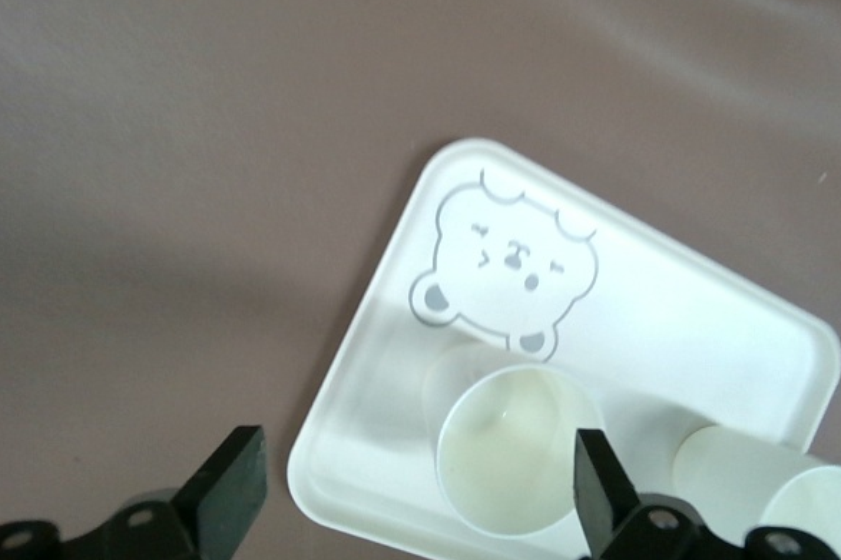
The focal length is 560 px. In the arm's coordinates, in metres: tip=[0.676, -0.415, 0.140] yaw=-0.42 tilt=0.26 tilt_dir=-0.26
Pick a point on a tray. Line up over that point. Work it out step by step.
Tray: pixel (509, 258)
Spot straight below the gripper: (372, 358)
Offset right in the picture ≈ 0.077 m
Offset up in the picture ≈ 0.050 m
Picture right, in the arm's axes = (cos(yaw), sin(yaw)) = (cos(-0.42), sin(-0.42)) = (0.913, -0.408)
Picture up, in the arm's axes = (-sin(yaw), cos(yaw)) = (0.408, 0.913)
Move = offset right · picture right + offset up · picture up = 0.077 · (0.913, -0.408) + 0.050 · (0.408, 0.913) = (0.091, 0.014) m
New position = tip + move = (0.676, -0.415) + (0.091, 0.014) = (0.767, -0.401) m
Length of the move = √(0.091² + 0.014²) = 0.092 m
Lined up before the move (within 0.02 m)? 0.092 ≥ 0.02, so no
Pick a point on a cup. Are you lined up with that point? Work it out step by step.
Cup: pixel (744, 481)
Spot straight below the gripper: (372, 358)
Offset right in the picture ≈ 0.183 m
Offset up in the picture ≈ -0.066 m
Picture right, in the arm's axes = (cos(yaw), sin(yaw)) = (cos(-0.42), sin(-0.42)) = (0.913, -0.408)
Picture up, in the arm's axes = (-sin(yaw), cos(yaw)) = (0.408, 0.913)
Move = offset right · picture right + offset up · picture up = 0.183 · (0.913, -0.408) + (-0.066) · (0.408, 0.913) = (0.140, -0.135) m
New position = tip + move = (0.676, -0.415) + (0.140, -0.135) = (0.816, -0.550) m
Length of the move = √(0.140² + (-0.135)²) = 0.194 m
Lined up (within 0.02 m)? 0.194 ≥ 0.02, so no
